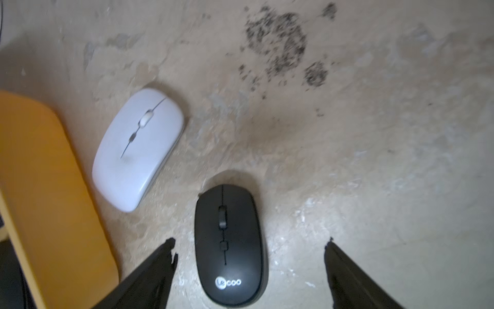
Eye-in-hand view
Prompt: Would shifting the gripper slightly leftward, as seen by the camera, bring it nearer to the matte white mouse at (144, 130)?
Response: yes

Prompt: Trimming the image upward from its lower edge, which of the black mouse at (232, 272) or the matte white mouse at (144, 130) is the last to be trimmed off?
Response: the matte white mouse

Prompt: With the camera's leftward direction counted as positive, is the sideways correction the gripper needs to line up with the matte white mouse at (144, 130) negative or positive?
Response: positive

